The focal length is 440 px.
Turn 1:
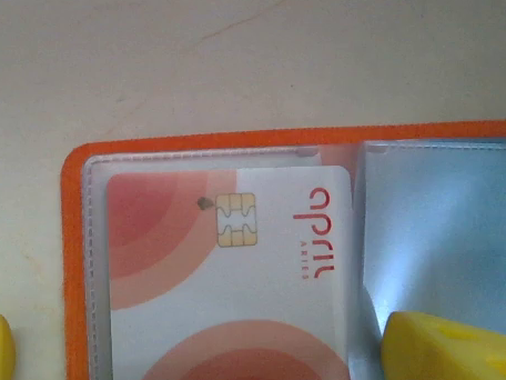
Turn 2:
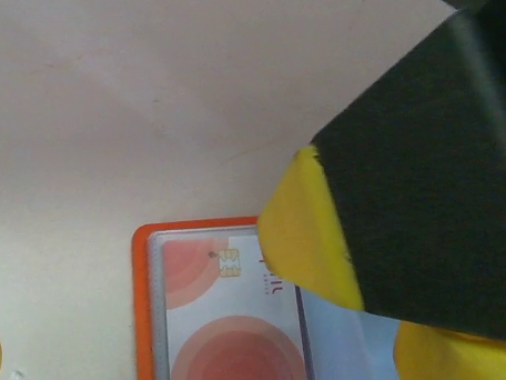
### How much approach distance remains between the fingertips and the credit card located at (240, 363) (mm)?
58

